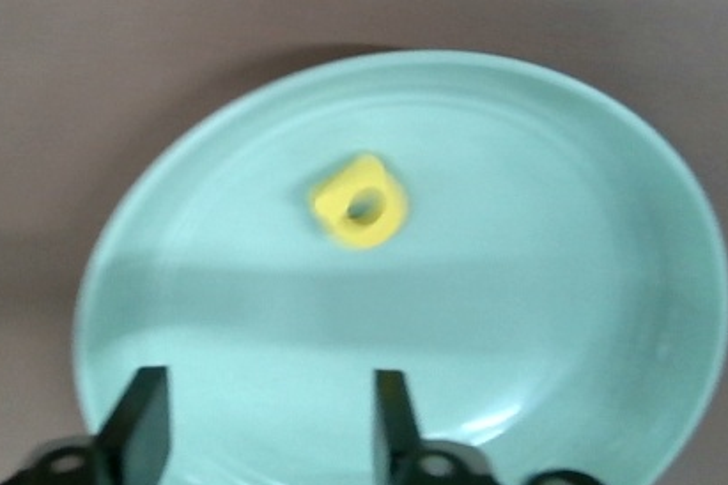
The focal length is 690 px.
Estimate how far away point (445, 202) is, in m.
0.21
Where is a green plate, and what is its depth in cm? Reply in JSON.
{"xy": [546, 298], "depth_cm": 22.8}
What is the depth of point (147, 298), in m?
0.21
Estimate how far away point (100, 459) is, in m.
0.12
